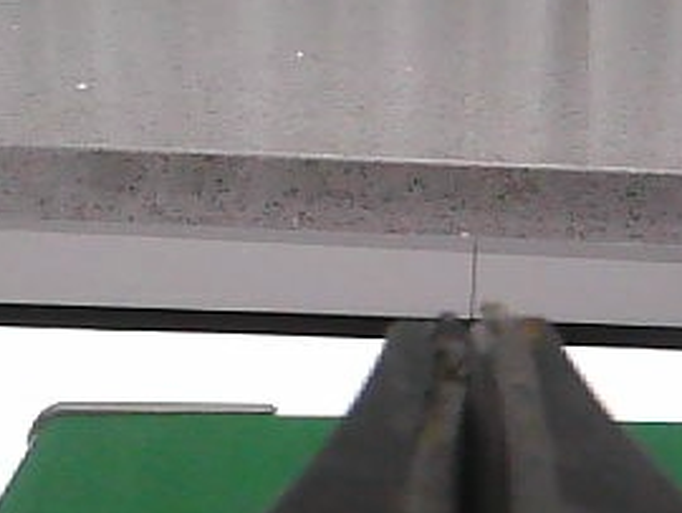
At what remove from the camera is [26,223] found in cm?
63.1

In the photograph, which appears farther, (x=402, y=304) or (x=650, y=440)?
(x=402, y=304)

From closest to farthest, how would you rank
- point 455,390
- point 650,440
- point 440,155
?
point 455,390 < point 650,440 < point 440,155

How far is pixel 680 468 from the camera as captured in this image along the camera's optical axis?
39.5 cm

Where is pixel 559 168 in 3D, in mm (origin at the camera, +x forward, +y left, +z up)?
(589, -105, 42)

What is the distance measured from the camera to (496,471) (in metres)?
0.101

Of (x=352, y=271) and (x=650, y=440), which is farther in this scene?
(x=352, y=271)

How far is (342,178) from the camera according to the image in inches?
23.75

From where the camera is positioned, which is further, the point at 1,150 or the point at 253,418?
the point at 1,150

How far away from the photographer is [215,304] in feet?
2.116

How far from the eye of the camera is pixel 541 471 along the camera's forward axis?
89 mm

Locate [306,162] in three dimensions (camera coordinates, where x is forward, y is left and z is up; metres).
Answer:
(0.601, 0.017, 0.045)

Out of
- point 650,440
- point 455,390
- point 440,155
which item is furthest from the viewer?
point 440,155

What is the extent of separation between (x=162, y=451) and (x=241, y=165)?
0.223 meters

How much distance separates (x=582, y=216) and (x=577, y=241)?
1.4 cm

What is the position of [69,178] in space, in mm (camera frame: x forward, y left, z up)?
(616, 131, 39)

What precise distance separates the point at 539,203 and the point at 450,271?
0.058 m

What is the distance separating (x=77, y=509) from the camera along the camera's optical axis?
1.245 feet

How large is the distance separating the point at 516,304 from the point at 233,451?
0.841ft

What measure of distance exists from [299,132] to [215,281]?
0.086m

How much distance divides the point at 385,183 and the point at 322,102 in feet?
0.327

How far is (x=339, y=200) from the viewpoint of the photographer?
61.0cm

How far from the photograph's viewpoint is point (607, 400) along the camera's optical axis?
1.888 feet
